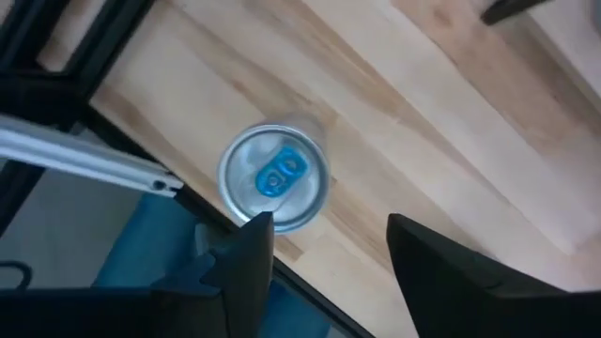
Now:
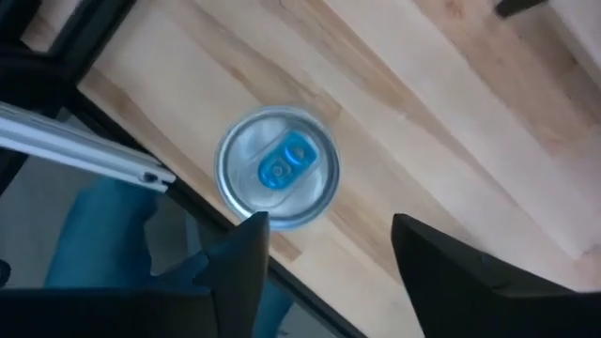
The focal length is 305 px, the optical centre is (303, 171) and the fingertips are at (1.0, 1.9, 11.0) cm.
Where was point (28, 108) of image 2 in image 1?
[46, 124]
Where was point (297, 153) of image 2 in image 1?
[290, 165]
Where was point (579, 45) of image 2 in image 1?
[562, 55]
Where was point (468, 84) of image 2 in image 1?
[458, 89]
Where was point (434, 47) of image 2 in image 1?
[424, 55]
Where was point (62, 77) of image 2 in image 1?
[76, 94]
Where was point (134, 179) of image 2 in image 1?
[145, 187]
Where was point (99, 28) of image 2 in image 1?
[108, 47]
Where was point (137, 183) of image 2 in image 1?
[147, 191]
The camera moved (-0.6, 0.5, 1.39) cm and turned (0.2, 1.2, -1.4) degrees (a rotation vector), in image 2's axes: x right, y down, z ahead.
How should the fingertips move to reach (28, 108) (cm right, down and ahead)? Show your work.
Match in image 1: (46, 124)
Lens distortion: small
With the camera's turn undone = (46, 124) rotated by (-0.2, -1.2, 1.4) degrees = (36, 118)
Shift in y = 118 - 108 = 10 px
Pixels from centre = 118 - 171 = -53 px
Depth = (focal length * move down - pixels from centre * move ahead) / shift = (305 * 0.5 - (-53) * 1.39) / 10 = (152.5 - (-73.67)) / 10 = 226.17 / 10 = 22.6 cm
Right of the camera: about -20.6 cm
Down from the camera: about -4.8 cm
Offset = (right, down, depth) - fingertips = (-20.6, -4.8, 22.6) - (1.0, 1.9, 11.0) = (-21.6, -6.7, 11.6) cm
Between the fingers? no
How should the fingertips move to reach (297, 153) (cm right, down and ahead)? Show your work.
Match in image 1: (290, 165)
Lens distortion: small
With the camera's turn undone = (290, 165) rotated by (-0.2, -1.2, 1.4) degrees = (284, 166)
Shift in x = 284 - 297 = -13 px
Pixels from centre = 284 - 303 = -19 px
Depth = (focal length * move right - pixels from centre * move ahead) / shift = (305 * (-0.6) - (-19) * 1.39) / (-13) = (-183 - (-26.41)) / (-13) = -156.59 / (-13) = 12.0 cm
Right of the camera = (x - centre x) * depth / focal length = (297 - 303) * 12.0 / 305 = -0.2 cm
Down from the camera = (y - centre y) * depth / focal length = (153 - 171) * 12.0 / 305 = -0.7 cm
Offset = (right, down, depth) - fingertips = (-0.2, -0.7, 12.0) - (1.0, 1.9, 11.0) = (-1.2, -2.6, 1.0) cm
Between the fingers? no
